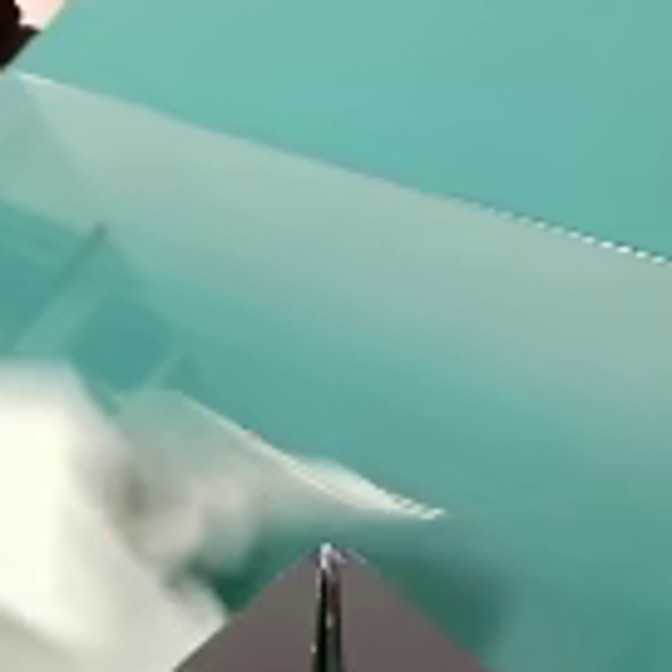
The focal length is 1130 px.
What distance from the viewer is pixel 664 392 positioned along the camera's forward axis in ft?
1.61

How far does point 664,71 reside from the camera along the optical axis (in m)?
0.55

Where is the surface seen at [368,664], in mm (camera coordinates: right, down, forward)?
(4, 37, 124)

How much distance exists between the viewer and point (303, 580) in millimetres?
152

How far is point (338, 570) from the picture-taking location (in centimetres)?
15.7

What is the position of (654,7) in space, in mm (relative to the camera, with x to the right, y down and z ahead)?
(153, -158, 571)

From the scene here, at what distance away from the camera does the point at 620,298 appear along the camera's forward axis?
51.5 centimetres

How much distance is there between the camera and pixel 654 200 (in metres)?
0.53

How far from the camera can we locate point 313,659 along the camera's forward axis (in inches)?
5.41

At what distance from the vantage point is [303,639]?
0.13m

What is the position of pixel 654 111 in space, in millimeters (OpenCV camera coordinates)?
(147, -104, 545)

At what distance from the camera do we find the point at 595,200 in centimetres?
53.5
